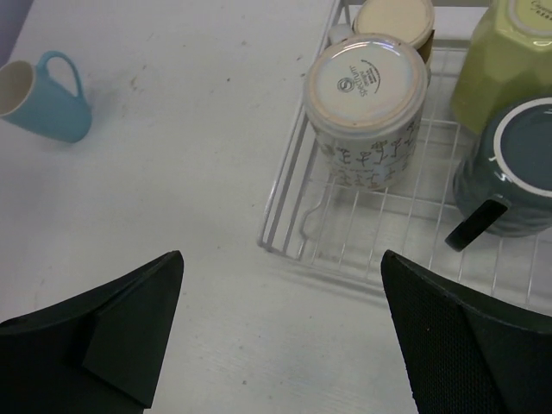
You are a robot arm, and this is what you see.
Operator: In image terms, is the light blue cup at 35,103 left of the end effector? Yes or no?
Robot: yes
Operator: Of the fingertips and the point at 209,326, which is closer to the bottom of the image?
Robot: the point at 209,326
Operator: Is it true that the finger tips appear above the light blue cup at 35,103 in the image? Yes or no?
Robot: no
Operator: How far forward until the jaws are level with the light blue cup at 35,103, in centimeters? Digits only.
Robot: 29.8
